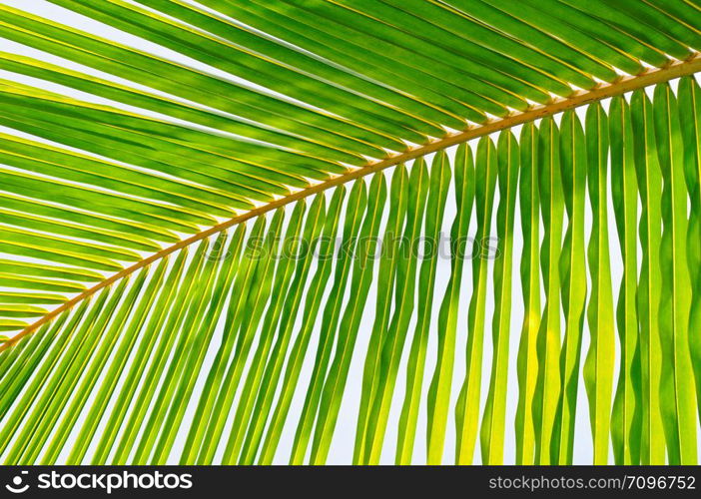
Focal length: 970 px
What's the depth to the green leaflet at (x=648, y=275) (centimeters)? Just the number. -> 157
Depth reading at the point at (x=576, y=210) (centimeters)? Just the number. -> 168
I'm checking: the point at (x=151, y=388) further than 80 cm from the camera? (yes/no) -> Yes.
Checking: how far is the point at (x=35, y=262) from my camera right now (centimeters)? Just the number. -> 210
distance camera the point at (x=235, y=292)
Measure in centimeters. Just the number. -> 197
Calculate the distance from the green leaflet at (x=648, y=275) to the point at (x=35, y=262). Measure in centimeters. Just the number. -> 128
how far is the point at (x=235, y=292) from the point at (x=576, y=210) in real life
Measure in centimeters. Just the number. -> 70
